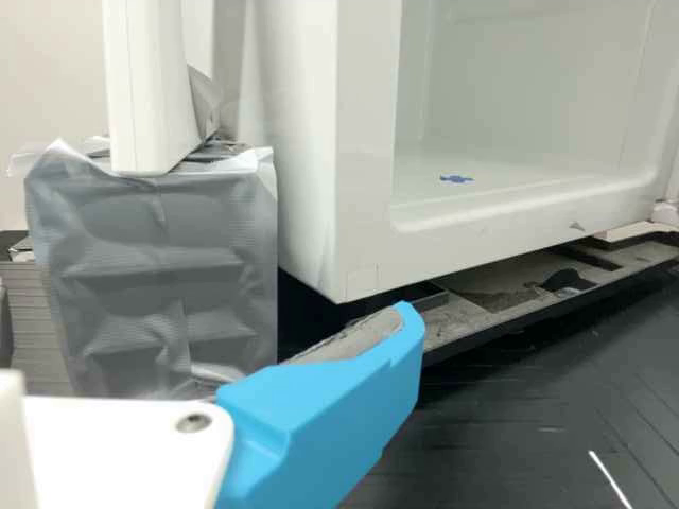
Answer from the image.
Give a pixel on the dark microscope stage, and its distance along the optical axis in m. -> No dark microscope stage in view
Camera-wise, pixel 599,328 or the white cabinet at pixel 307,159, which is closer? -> The white cabinet at pixel 307,159
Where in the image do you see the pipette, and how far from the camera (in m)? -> Pipette not found
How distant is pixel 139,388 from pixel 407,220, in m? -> 0.160 m
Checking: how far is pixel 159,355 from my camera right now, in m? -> 0.218 m
